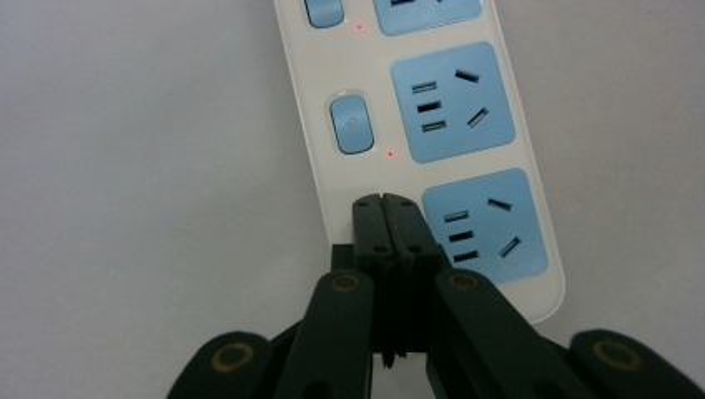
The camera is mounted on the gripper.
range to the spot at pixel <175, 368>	13.7cm
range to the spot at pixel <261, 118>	14.3cm
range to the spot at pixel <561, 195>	14.3cm
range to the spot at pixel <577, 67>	14.5cm
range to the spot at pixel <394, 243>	8.0cm
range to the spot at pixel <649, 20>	14.6cm
